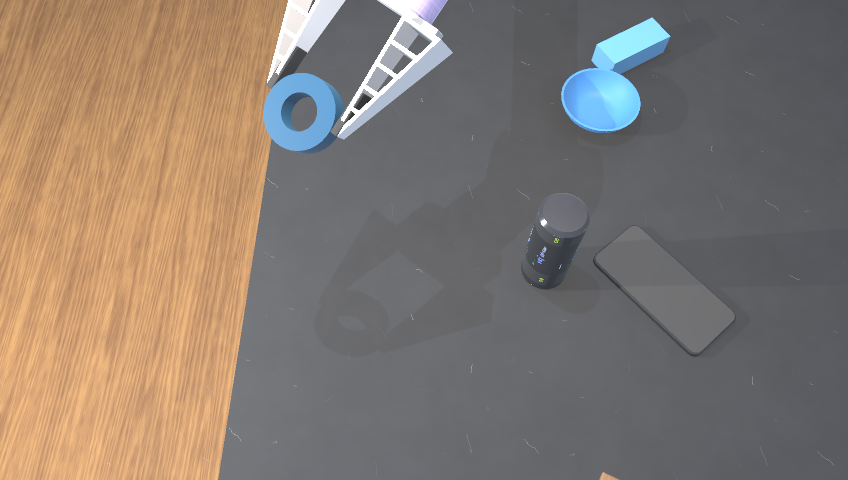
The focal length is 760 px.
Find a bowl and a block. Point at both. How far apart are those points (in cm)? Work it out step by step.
Bowl: pixel (600, 100), depth ≈ 100.8 cm
Block: pixel (631, 47), depth ≈ 101.7 cm
Difference across the image ≈ 8.4 cm
Depth difference = 101.7 - 100.8 = 0.9 cm
Straight-line distance = √(difference across the image² + depth difference²) = √(8.4² + 0.9²) = 8.4 cm
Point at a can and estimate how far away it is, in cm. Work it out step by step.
Pixel: (554, 240)
Opposite edges: (531, 233), (577, 249)
Apparent span = √((577 - 531)² + (249 - 233)²) = 49 px
Physical span ≈ 5.0 cm
Distance from the camera = focal length × physical span / apparent span = 760 × 5.0 / 49 = 77.6 cm
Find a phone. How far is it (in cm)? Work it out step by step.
Pixel: (664, 290)
Opposite edges: (612, 241), (716, 338)
Apparent span = √((716 - 612)² + (338 - 241)²) = 142 px
Physical span ≈ 15.9 cm
Distance from the camera = focal length × physical span / apparent span = 760 × 15.9 / 142 = 85.1 cm
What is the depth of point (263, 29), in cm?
185.1
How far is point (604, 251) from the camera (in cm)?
89.7
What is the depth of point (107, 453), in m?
1.367
